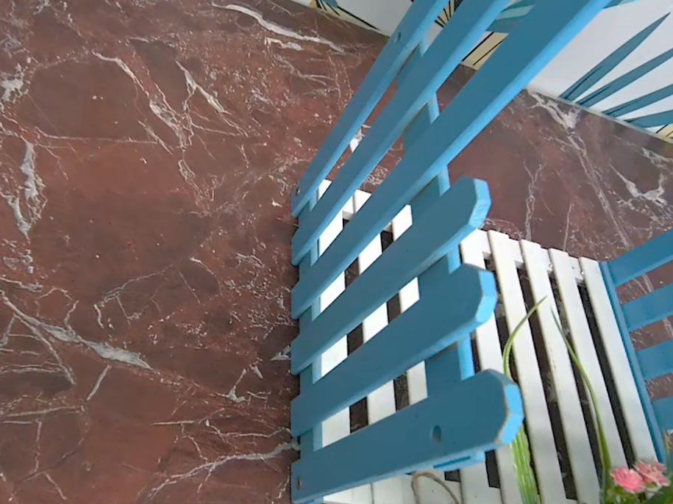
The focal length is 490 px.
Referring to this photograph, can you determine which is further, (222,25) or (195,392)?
(222,25)

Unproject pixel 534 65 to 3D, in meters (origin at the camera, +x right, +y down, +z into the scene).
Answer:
(0.061, -0.057, 0.188)

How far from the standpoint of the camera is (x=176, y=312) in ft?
0.964

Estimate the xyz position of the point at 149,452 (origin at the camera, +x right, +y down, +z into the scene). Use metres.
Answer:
(-0.101, 0.103, 0.248)

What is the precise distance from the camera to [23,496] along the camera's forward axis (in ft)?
0.679

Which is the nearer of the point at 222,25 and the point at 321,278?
the point at 321,278

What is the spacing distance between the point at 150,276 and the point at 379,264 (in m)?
0.146

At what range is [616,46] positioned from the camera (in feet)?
2.145

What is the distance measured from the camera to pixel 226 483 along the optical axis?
0.262 meters

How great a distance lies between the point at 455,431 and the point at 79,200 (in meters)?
0.252

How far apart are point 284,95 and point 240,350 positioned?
22.6 cm

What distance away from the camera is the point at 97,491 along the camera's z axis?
0.740 feet

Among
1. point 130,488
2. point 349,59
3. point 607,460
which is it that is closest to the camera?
point 130,488

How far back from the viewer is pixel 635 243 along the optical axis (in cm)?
58.2

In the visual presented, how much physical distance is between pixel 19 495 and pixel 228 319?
5.92 inches

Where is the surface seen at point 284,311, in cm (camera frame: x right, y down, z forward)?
(-3.7, 3.8, 33.4)

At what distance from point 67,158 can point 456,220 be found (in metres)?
0.248

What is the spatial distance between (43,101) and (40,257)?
0.116 m

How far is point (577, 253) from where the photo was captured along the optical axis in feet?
1.727

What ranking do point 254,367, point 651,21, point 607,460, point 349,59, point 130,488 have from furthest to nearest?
point 651,21, point 349,59, point 607,460, point 254,367, point 130,488

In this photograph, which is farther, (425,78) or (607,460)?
(607,460)

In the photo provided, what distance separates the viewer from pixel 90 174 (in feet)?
1.004

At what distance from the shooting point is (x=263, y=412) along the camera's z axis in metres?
0.293
